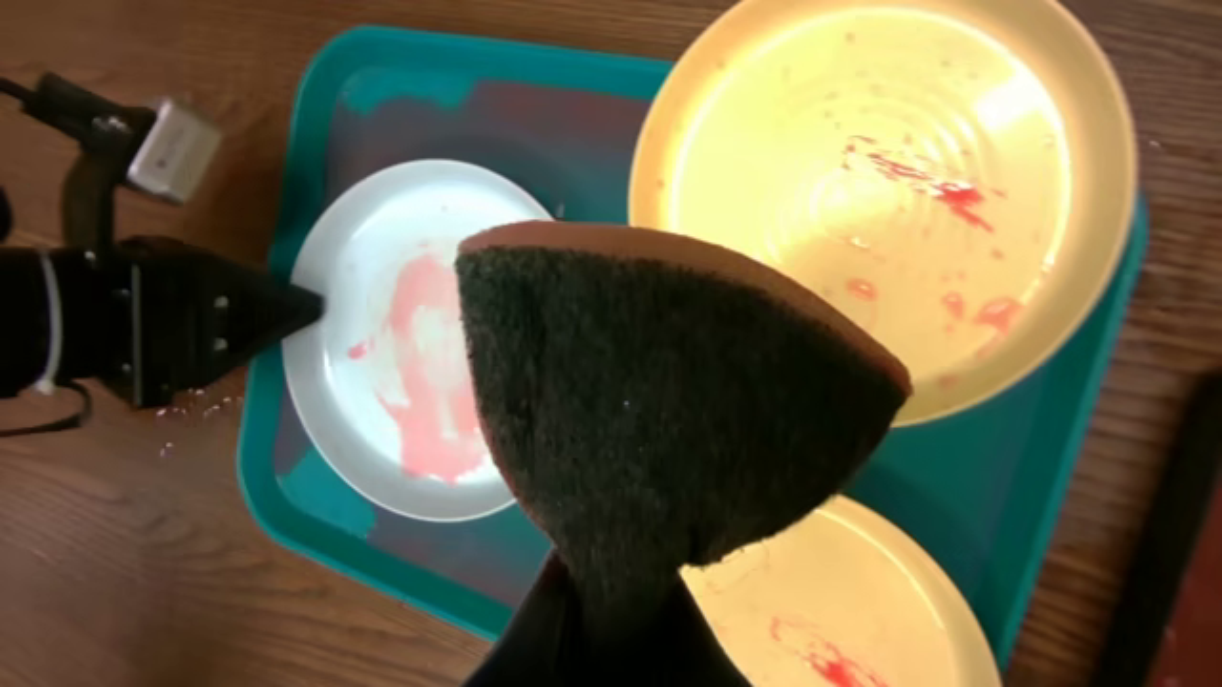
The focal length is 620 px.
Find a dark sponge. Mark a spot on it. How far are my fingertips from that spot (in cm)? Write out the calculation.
Where the fingertips would meet: pixel (604, 568), depth ~ 9.5 cm
Dark sponge: pixel (650, 401), depth ~ 7.1 cm
Forward = object depth - fingertip depth = 7.1 - 9.5 = -2.4 cm
Right of the fingertips ~ 0.5 cm
Down from the fingertips ~ -2.8 cm
Total distance = sqrt(forward**2 + right**2 + down**2) = sqrt((-2.4)**2 + 0.5**2 + (-2.8)**2) = 3.7 cm
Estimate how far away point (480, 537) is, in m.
0.34
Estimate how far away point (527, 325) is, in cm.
7.4
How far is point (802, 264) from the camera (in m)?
0.27
